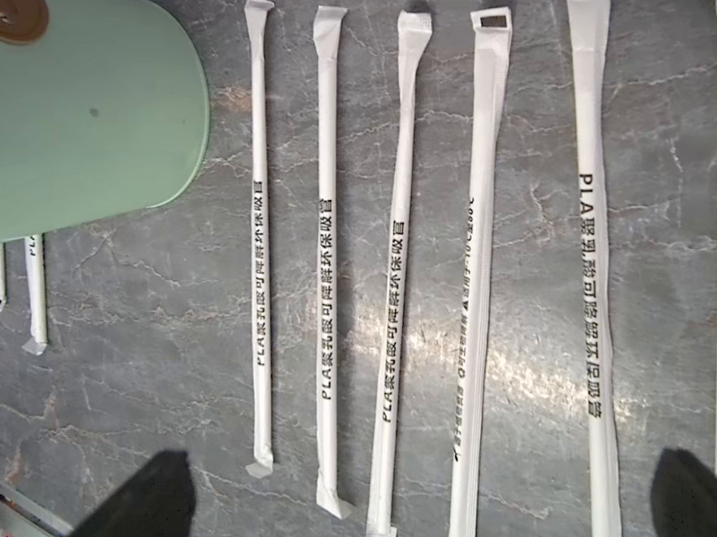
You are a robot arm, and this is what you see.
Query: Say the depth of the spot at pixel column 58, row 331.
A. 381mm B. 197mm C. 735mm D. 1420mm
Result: A.
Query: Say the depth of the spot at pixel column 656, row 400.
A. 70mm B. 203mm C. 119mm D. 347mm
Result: B.
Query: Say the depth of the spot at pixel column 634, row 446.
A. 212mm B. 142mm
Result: A.
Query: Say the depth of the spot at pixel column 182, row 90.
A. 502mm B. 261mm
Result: B.
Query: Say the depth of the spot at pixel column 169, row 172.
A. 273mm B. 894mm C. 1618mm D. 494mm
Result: A.
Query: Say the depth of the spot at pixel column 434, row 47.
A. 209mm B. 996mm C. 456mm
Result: A.
